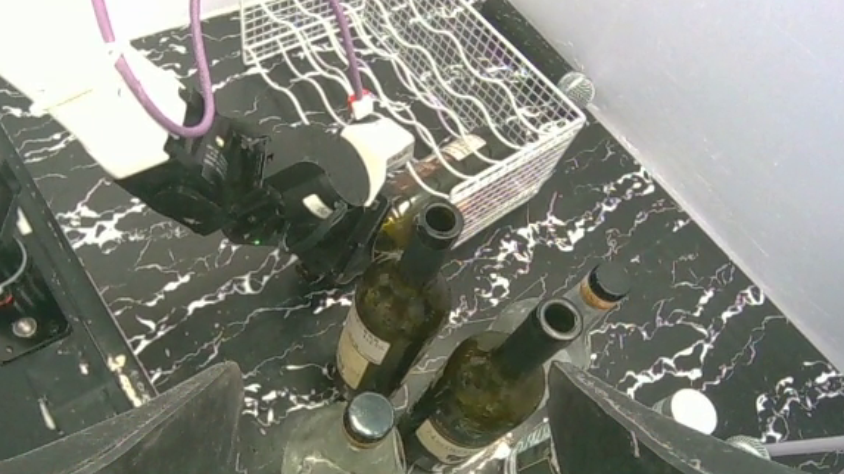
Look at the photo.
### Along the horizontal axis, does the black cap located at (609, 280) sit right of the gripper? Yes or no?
yes

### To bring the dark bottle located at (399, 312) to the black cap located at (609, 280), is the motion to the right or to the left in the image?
right

